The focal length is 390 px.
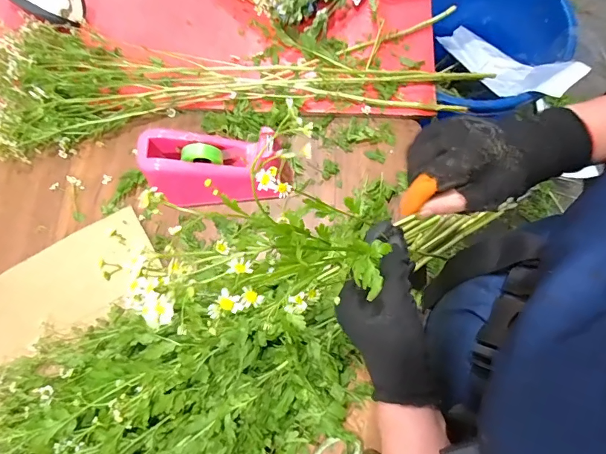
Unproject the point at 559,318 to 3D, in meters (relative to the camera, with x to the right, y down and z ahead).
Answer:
(0.130, 0.046, 0.196)

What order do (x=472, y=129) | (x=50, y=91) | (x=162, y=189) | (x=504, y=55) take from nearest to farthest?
(x=472, y=129) < (x=162, y=189) < (x=50, y=91) < (x=504, y=55)

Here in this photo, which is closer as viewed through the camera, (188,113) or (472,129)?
(472,129)

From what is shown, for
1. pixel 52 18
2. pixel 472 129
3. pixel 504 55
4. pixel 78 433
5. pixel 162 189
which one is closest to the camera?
pixel 472 129

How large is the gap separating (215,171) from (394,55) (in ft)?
1.245

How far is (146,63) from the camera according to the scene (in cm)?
65.1

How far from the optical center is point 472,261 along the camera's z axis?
349 millimetres

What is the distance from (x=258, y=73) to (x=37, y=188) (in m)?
0.398

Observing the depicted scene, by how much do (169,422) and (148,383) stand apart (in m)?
0.056

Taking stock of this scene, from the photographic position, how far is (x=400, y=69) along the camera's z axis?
2.204ft

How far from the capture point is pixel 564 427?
16.4cm

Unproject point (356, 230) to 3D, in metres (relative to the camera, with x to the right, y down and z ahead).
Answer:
(0.080, 0.005, 0.586)

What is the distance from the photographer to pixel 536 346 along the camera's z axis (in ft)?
0.645

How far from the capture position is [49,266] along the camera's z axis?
1.935ft

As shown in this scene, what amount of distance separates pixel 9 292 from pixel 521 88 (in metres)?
1.196

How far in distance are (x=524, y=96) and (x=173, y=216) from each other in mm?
855

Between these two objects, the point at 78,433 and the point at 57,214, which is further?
the point at 57,214

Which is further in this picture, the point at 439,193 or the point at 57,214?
the point at 57,214

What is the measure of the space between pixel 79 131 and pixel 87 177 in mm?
74

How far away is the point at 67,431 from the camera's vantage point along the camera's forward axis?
0.433 m

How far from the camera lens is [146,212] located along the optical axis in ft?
2.034

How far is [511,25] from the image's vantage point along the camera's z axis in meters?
1.236

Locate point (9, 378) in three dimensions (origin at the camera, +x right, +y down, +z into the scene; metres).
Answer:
(-0.387, 0.201, 0.525)
